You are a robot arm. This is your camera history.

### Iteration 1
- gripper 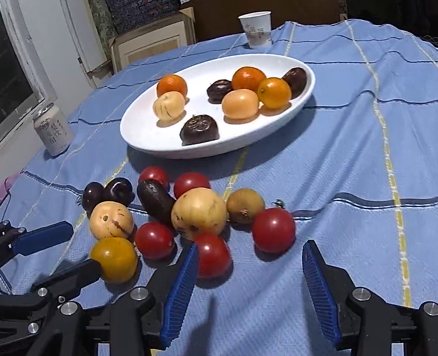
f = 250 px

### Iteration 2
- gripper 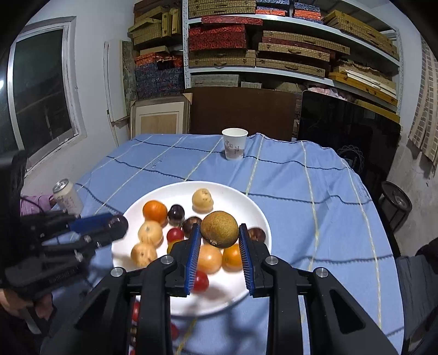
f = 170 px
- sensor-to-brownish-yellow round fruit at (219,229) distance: 4.4 inches
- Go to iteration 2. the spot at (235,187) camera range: 15.5 inches
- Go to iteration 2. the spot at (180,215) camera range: 11.2 inches
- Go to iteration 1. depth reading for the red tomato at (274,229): 6.0 inches
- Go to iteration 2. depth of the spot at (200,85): 47.9 inches
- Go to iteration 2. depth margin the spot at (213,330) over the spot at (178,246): 2.7 inches
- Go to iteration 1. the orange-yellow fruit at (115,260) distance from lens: 6.5 inches
